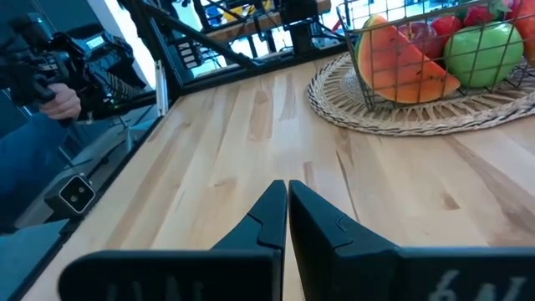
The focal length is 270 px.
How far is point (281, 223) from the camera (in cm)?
7.0
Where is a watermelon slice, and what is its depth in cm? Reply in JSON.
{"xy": [405, 78], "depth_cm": 34.3}
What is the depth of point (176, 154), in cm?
47.5
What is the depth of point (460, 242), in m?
0.21
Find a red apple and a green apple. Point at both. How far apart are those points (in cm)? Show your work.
Red apple: pixel (419, 32), depth ≈ 33.7 cm
Green apple: pixel (461, 48), depth ≈ 32.4 cm
Difference in the image plane ≈ 5.1 cm
Depth difference = 33.7 - 32.4 = 1.3 cm
Straight-line distance = sqrt(difference in the image plane^2 + depth difference^2) = sqrt(5.1^2 + 1.3^2) = 5.3 cm
